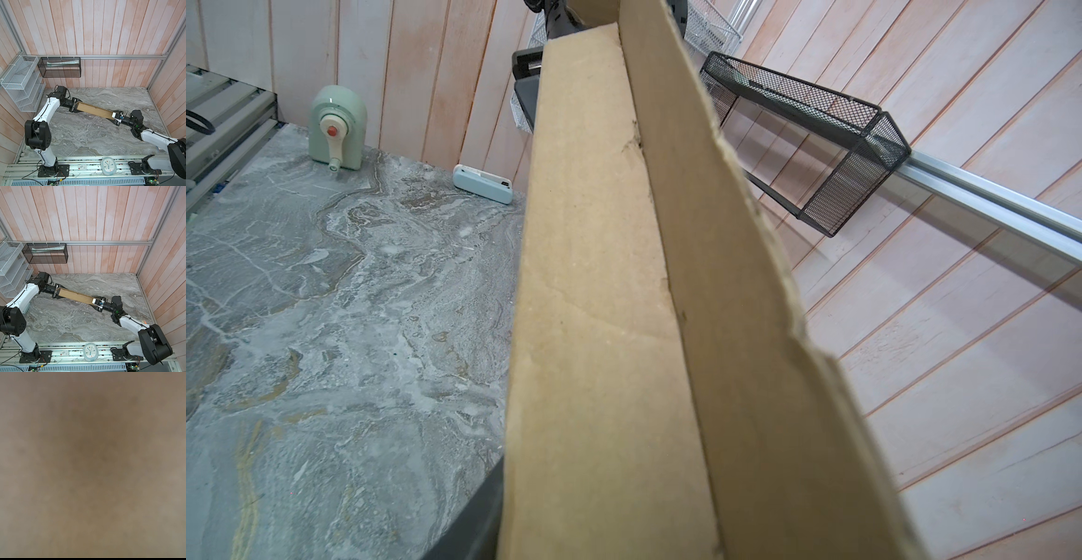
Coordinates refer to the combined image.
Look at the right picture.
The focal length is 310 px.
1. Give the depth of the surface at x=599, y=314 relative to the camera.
8.5 cm.
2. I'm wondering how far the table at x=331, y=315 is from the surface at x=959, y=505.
69.4 cm.
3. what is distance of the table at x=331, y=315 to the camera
29.3 cm.
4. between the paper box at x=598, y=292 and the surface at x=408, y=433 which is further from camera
The surface at x=408, y=433.
